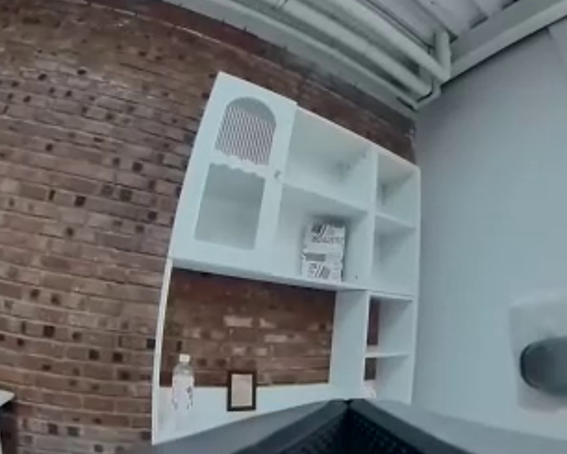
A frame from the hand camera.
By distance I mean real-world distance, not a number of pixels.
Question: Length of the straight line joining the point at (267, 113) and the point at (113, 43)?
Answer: The distance is about 86.0 cm.

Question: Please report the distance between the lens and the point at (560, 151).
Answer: It's roughly 86.0 cm from the lens.

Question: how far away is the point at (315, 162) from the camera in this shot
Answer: It's roughly 130.1 cm from the lens.

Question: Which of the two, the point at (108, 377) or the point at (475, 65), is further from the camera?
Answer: the point at (475, 65)

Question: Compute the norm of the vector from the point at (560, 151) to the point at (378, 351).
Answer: Approximately 123.0 cm.

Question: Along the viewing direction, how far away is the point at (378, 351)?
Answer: 102.7 cm or so.

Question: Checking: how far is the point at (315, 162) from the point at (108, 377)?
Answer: It comes to 122.3 cm.

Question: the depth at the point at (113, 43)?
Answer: It's about 111.2 cm away.

